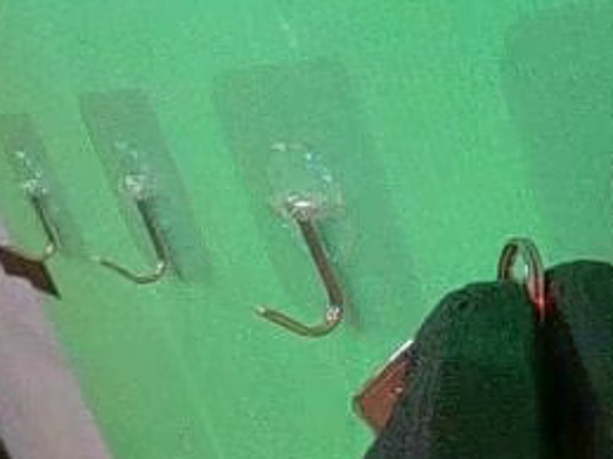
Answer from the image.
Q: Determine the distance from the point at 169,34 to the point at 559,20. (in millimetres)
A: 113
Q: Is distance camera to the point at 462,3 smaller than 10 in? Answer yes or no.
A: yes
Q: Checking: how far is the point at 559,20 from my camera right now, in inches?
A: 4.3
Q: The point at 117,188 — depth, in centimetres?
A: 28.0
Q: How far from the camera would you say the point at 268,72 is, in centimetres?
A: 17.5
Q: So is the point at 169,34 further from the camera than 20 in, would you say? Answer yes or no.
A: no
